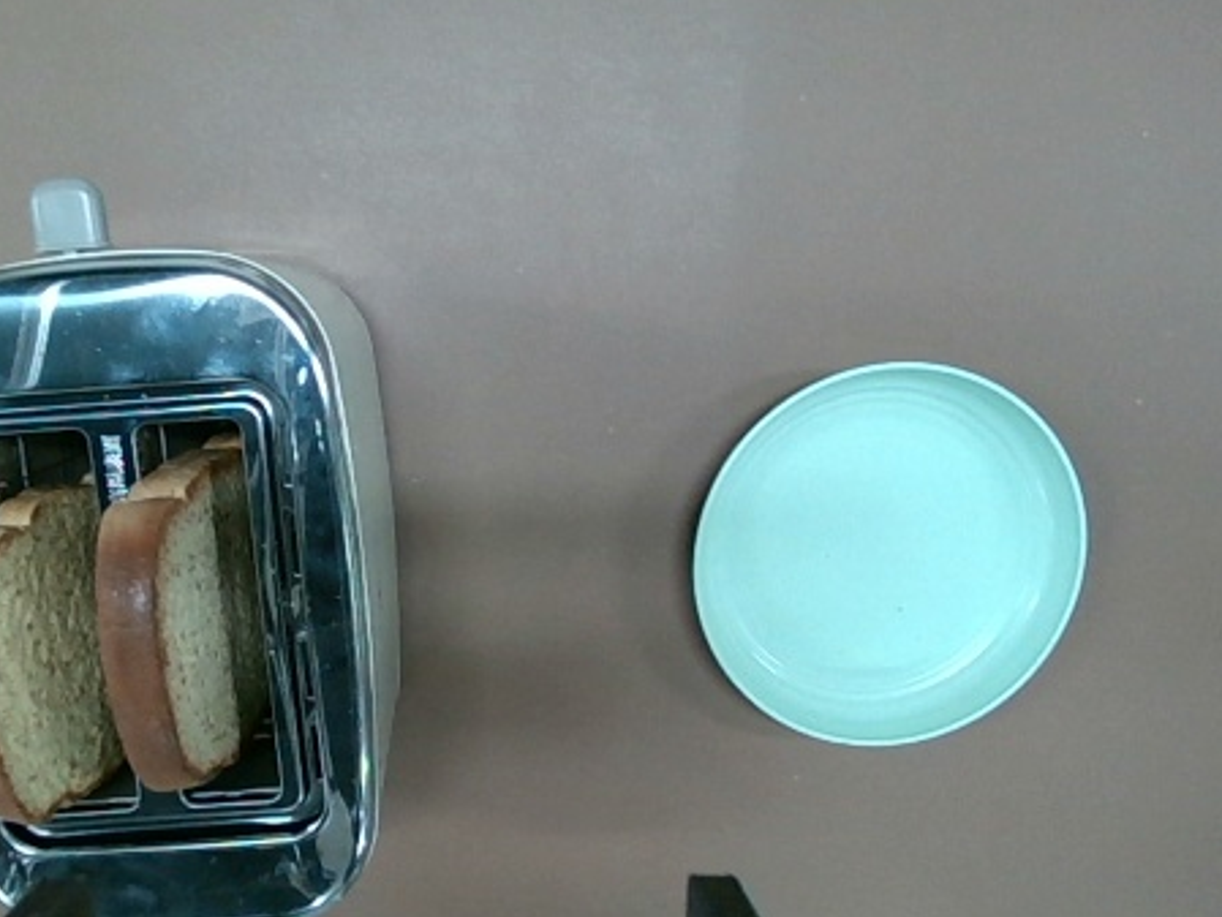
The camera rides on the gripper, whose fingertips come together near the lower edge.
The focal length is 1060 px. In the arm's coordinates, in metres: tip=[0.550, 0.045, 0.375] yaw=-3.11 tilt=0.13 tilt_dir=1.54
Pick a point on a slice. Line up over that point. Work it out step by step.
Slice: at (17, 616)
Spot straight below the gripper: (442, 462)
Gap right in the picture ≈ -0.133 m
Gap up in the picture ≈ -0.011 m
Picture right, in the arm's axes = (cos(yaw), sin(yaw)) = (cos(-3.11), sin(-3.11)) = (-1.000, -0.032)
Picture up, in the arm's axes = (-sin(yaw), cos(yaw)) = (0.032, -1.000)
Move = gap right · picture right + gap up · picture up = -0.133 · (-1.000, -0.032) + (-0.011) · (0.032, -1.000) = (0.133, 0.015) m
New position = tip + move = (0.550, 0.045) + (0.133, 0.015) = (0.683, 0.060) m
Length of the move = √(0.133² + 0.015²) = 0.134 m
Lined up already (within 0.02 m)? 0.134 ≥ 0.02, so no
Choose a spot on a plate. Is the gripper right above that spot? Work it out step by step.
Plate: at (888, 559)
Spot straight below the gripper: (442, 462)
Gap right in the picture ≈ 0.229 m
Gap up in the picture ≈ -0.054 m
Picture right, in the arm's axes = (cos(yaw), sin(yaw)) = (cos(-3.11), sin(-3.11)) = (-1.000, -0.032)
Picture up, in the arm's axes = (-sin(yaw), cos(yaw)) = (0.032, -1.000)
Move = gap right · picture right + gap up · picture up = 0.229 · (-1.000, -0.032) + (-0.054) · (0.032, -1.000) = (-0.231, 0.047) m
New position = tip + move = (0.550, 0.045) + (-0.231, 0.047) = (0.319, 0.092) m
Length of the move = √((-0.231)² + 0.047²) = 0.236 m
Lined up (within 0.02 m)? 0.236 ≥ 0.02, so no
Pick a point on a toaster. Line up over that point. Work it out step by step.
Toaster: at (83, 363)
Spot straight below the gripper: (442, 462)
Gap right in the picture ≈ -0.113 m
Gap up in the picture ≈ 0.069 m
Picture right, in the arm's axes = (cos(yaw), sin(yaw)) = (cos(-3.11), sin(-3.11)) = (-1.000, -0.032)
Picture up, in the arm's axes = (-sin(yaw), cos(yaw)) = (0.032, -1.000)
Move = gap right · picture right + gap up · picture up = -0.113 · (-1.000, -0.032) + 0.069 · (0.032, -1.000) = (0.115, -0.065) m
New position = tip + move = (0.550, 0.045) + (0.115, -0.065) = (0.665, -0.020) m
Length of the move = √(0.115² + (-0.065)²) = 0.132 m
Lined up already (within 0.02 m)? 0.132 ≥ 0.02, so no
